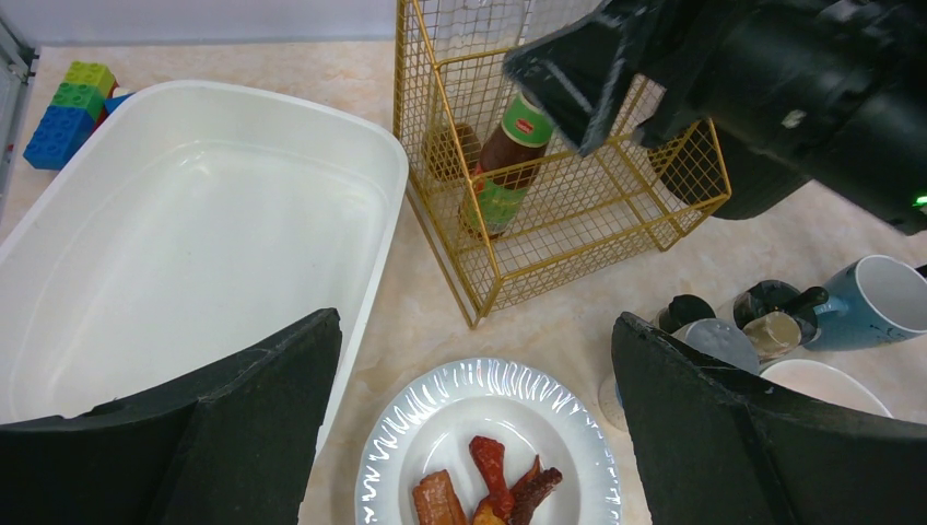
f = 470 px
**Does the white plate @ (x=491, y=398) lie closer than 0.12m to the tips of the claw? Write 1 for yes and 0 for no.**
0

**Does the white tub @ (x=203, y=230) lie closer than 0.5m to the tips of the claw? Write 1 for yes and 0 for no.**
1

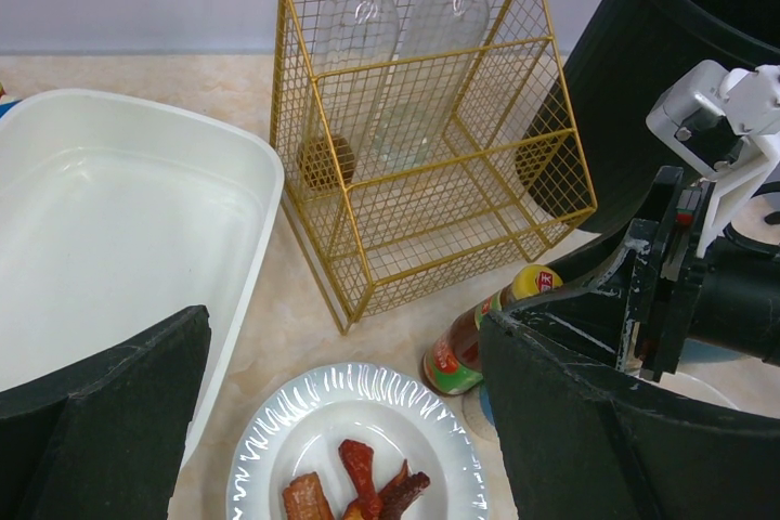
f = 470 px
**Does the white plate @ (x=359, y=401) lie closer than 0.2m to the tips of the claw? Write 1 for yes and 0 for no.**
0

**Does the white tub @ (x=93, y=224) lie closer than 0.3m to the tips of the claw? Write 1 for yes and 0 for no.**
0

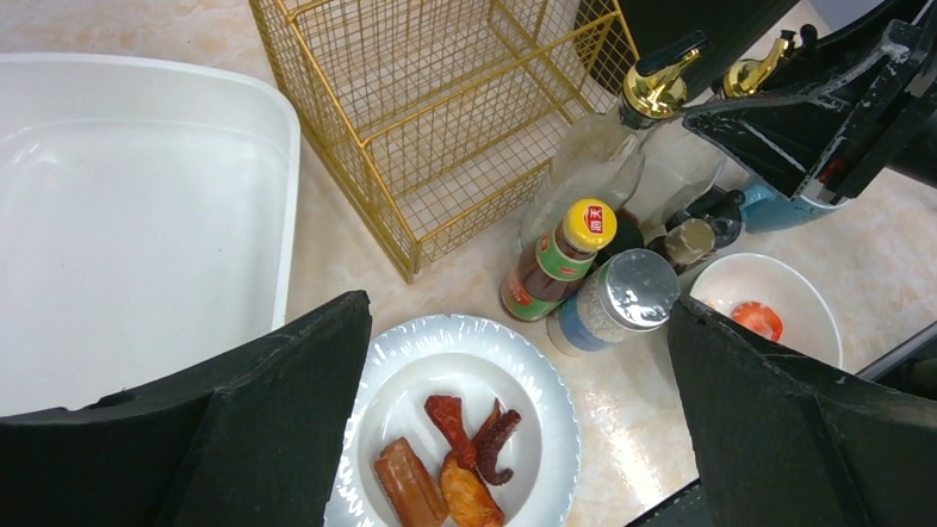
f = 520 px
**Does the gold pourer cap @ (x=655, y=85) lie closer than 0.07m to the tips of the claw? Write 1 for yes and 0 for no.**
0

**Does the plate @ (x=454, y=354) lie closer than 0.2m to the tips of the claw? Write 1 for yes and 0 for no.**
0

